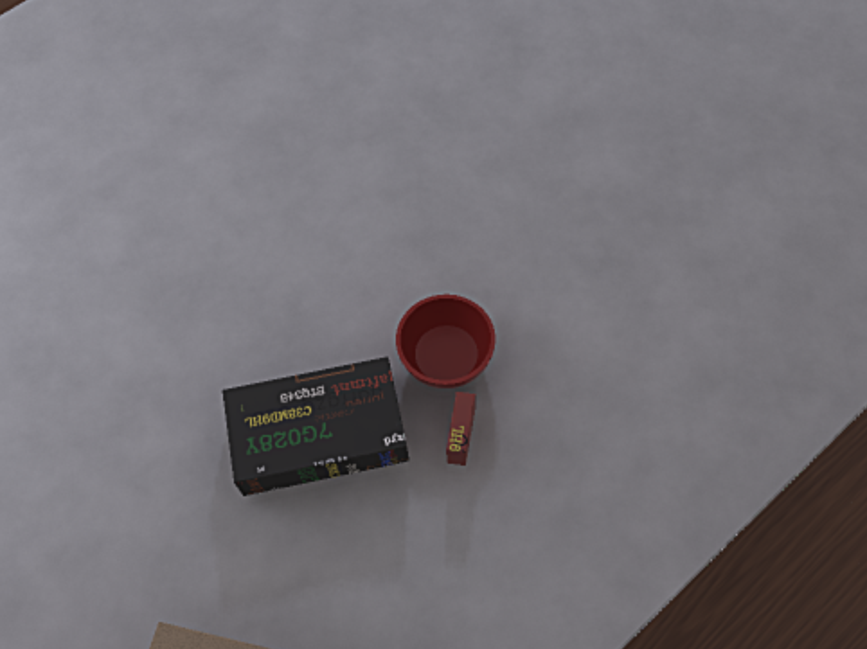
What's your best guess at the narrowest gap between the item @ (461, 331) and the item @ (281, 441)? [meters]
Around 0.009 m.
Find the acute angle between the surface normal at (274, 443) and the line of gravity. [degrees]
Around 0°.
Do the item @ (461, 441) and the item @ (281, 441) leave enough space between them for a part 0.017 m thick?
Yes.
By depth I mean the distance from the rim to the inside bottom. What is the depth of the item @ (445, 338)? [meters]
Around 0.032 m.
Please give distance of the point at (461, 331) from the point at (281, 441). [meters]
Around 0.195 m.
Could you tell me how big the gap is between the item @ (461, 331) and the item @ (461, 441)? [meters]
Around 0.006 m.
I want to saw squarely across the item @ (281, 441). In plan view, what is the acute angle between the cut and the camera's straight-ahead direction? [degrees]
Around 12°.
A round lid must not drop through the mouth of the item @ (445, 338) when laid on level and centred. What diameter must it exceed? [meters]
Around 0.081 m.
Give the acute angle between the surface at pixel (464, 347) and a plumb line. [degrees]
Around 89°.
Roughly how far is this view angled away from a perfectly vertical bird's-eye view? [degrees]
Around 26°.
